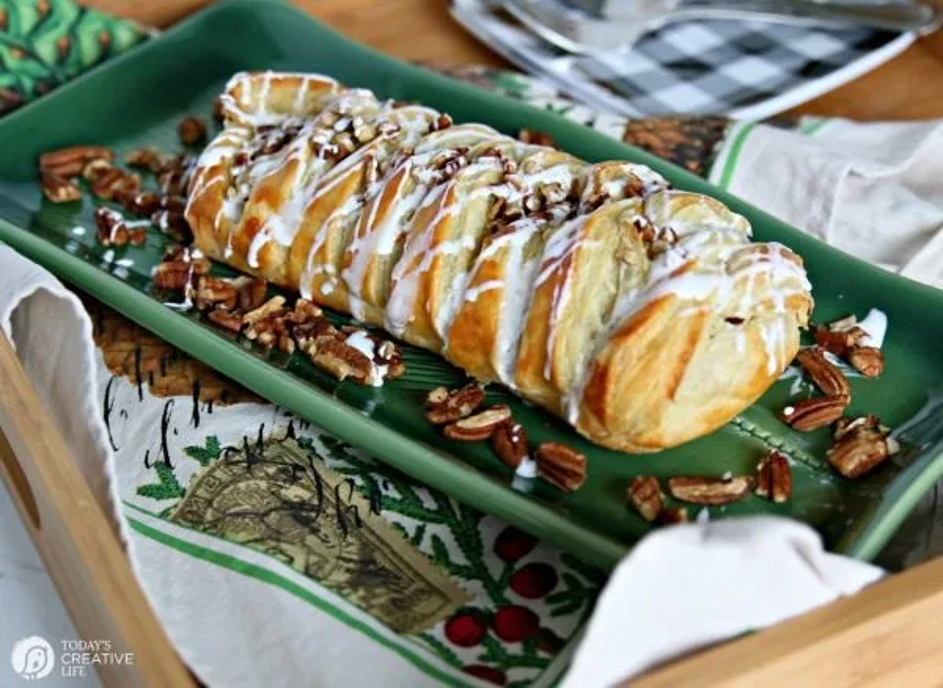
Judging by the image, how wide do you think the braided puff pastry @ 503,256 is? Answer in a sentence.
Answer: A gripper closing on the braided puff pastry @ 503,256 needs an opening of about 8.3 cm.
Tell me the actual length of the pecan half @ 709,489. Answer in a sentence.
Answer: The longest visible dimension of the pecan half @ 709,489 is 2.6 cm.
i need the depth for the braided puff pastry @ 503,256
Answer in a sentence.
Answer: The braided puff pastry @ 503,256 sits 66.1 cm from the camera.
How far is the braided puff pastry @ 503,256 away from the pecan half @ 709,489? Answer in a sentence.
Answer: From the braided puff pastry @ 503,256 to the pecan half @ 709,489 it is 10.7 cm.
